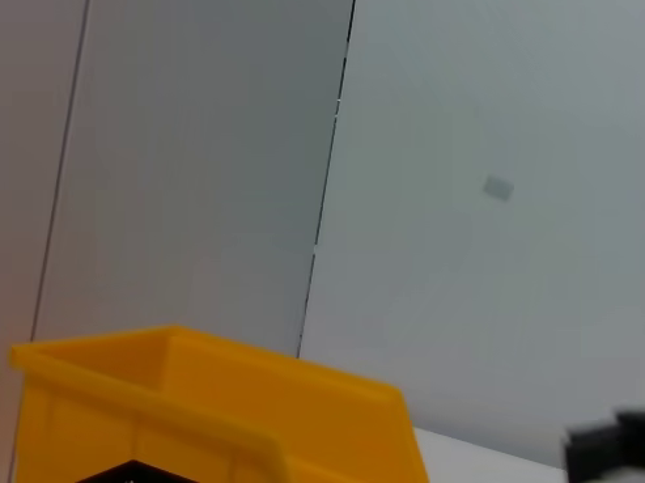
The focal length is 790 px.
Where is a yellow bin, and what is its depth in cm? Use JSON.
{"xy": [259, 405], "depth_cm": 52.4}
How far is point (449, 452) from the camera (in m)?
0.766
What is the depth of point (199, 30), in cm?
65.1
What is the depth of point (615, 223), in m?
0.811
